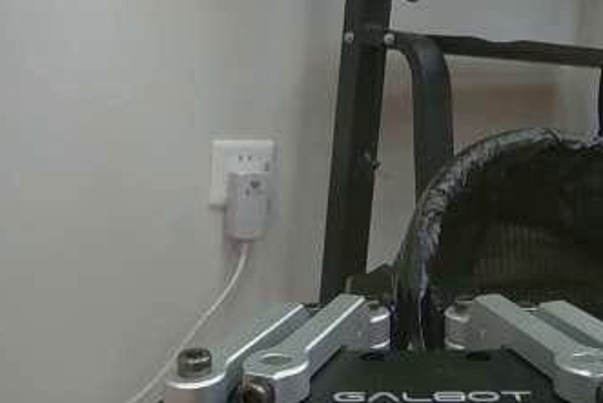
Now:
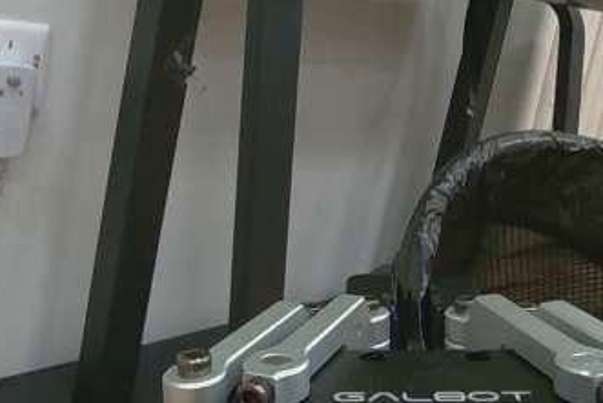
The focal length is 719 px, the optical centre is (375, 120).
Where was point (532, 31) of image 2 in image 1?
out of view
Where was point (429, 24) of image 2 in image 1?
[569, 101]
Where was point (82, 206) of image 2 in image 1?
[304, 273]
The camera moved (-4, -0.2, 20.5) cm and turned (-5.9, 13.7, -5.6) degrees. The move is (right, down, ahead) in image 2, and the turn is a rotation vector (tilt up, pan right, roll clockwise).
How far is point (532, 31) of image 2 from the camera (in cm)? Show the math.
Match in image 1: out of view, so can't triangulate
Estimated depth: about 106.7 cm
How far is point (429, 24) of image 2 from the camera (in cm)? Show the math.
Match in image 1: (569, 101)
Lens distortion: small
With the camera's turn undone = (569, 101) rotated by (5.9, -13.7, 5.6) degrees = (398, 38)
Parallax in x = 398 - 429 = -31 px
Pixels from centre = 398 - 375 = 23 px
Depth = (focal length * move right - pixels from centre * move ahead) / parallax = (719 * (-4) - 23 * 20.5) / (-31) = (-2876 - 471.5) / (-31) = -3347.5 / (-31) = 108.0 cm
